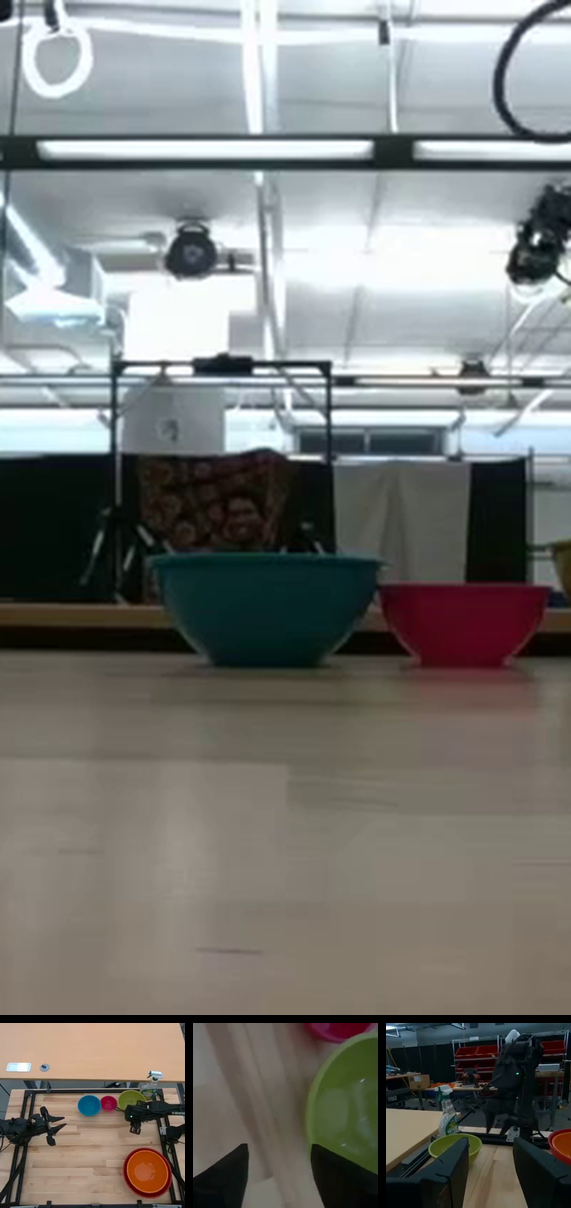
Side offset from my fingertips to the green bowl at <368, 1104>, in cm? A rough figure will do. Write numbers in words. Sixteen centimetres to the right
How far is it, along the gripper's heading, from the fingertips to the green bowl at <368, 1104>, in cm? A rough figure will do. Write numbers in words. Seventeen centimetres
